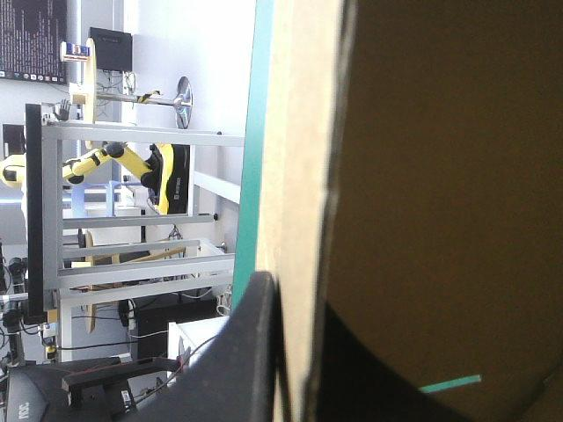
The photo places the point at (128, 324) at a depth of 1.61 m.
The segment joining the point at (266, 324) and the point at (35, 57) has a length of 2.69 m.
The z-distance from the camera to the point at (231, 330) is 0.09 m.
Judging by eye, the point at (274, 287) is 0.11 m from the camera.
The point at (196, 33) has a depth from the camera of 1.93 m.
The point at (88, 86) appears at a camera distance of 1.76 m.
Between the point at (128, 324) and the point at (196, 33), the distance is 1.24 m.
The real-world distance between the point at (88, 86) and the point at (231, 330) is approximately 1.88 m.
